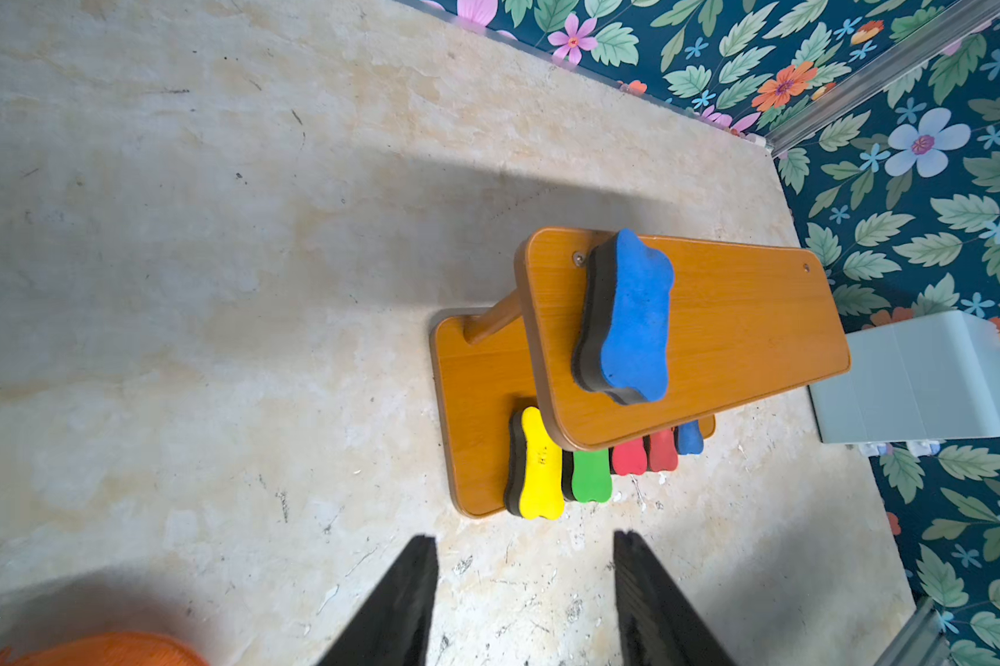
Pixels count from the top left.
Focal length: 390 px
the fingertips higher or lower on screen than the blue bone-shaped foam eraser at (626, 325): lower
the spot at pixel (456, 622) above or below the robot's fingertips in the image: below
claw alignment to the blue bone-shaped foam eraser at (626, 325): 40 mm to the right; 15 mm up
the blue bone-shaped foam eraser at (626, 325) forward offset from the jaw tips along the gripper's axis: 87 mm
